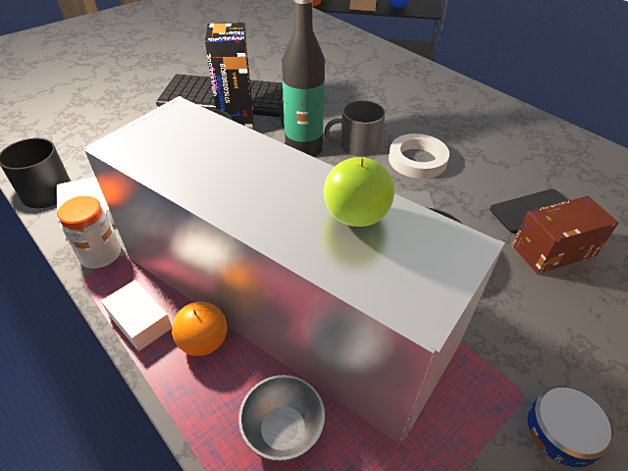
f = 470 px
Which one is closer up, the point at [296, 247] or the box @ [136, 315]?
When the point at [296, 247] and the box @ [136, 315] are compared by distance to the camera, the closer is the point at [296, 247].
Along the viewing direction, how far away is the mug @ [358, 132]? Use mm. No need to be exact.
The depth of the mug @ [358, 132] is 895 mm.
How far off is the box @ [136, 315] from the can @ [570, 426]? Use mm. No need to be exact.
Measured in 3D, the distance from the can @ [570, 426] to the box @ [136, 315] is 548 mm.
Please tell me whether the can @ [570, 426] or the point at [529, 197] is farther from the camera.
For the can @ [570, 426] versus the point at [529, 197], the deeper object is the point at [529, 197].
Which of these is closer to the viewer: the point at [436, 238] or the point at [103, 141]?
Depth-wise, of the point at [436, 238] and the point at [103, 141], the nearer is the point at [436, 238].
